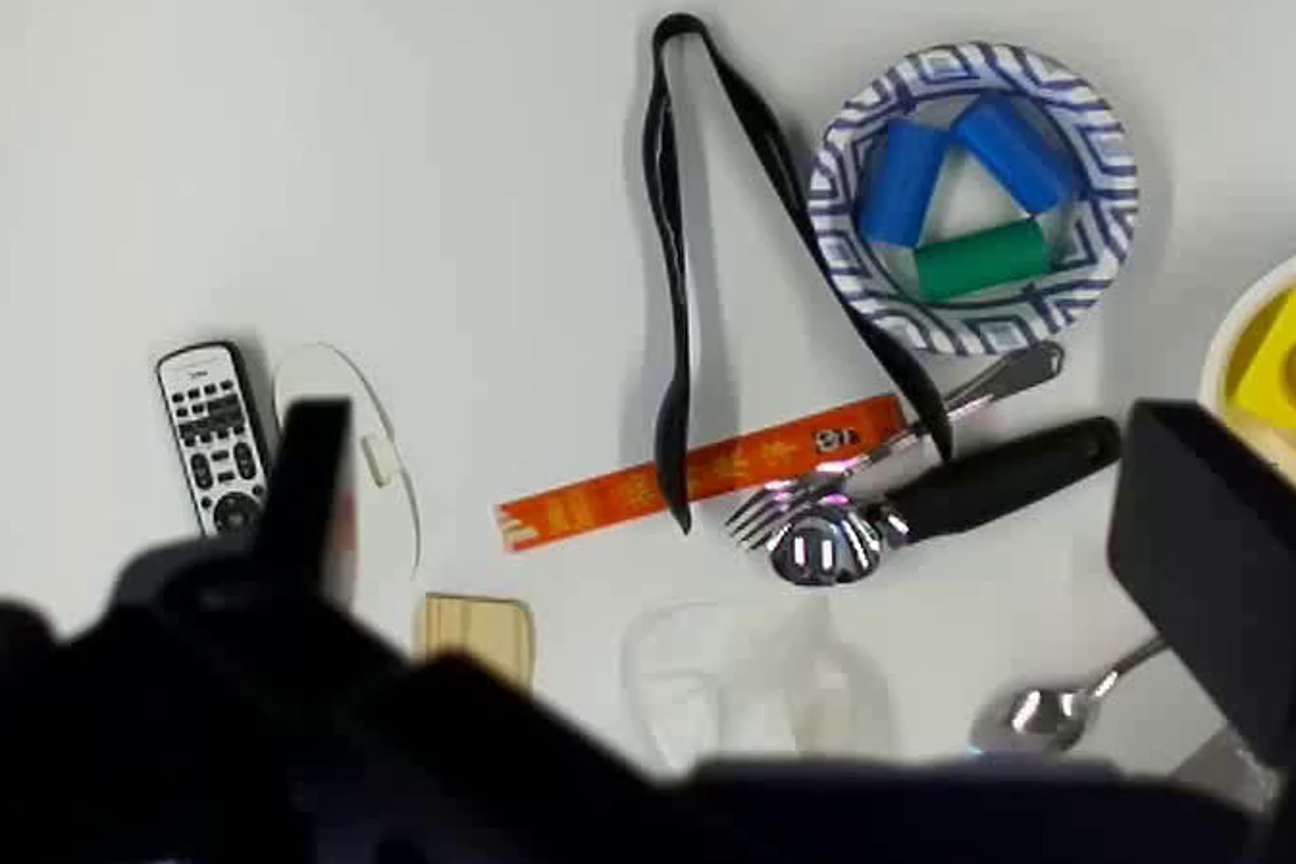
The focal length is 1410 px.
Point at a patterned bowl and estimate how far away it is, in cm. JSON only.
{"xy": [1017, 314], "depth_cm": 69.3}
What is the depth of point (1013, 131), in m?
0.673
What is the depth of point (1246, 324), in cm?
64.9
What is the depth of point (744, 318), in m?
0.743
